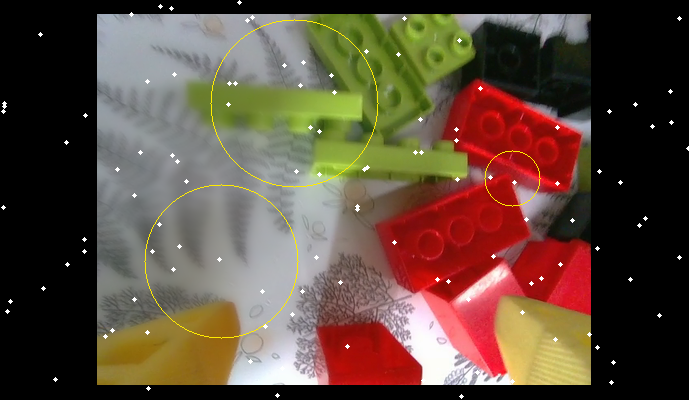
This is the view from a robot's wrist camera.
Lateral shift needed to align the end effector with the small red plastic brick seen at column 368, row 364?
1 mm to the right.

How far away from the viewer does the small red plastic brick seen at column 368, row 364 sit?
111 mm.

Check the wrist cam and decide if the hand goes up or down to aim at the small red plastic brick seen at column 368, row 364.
Down.

